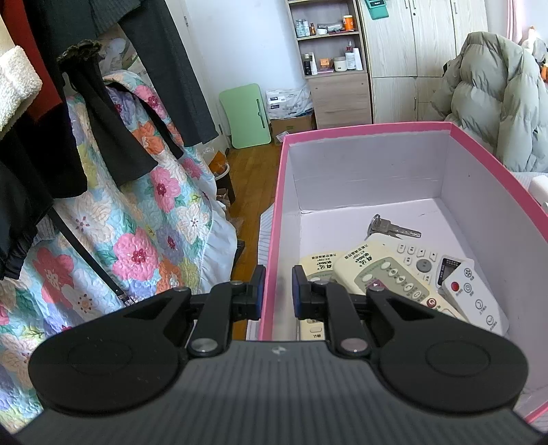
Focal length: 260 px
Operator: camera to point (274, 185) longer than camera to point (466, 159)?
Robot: Yes.
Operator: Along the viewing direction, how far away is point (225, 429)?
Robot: 3.5 cm.
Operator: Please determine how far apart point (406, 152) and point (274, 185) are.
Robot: 153.9 cm.
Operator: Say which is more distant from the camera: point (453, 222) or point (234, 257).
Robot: Point (234, 257).
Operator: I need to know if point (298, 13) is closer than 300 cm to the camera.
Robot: Yes.
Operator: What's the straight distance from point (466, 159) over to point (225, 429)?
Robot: 30.2 cm.
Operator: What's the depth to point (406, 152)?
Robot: 26.8 cm.
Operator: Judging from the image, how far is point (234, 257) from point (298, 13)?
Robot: 186.4 cm.
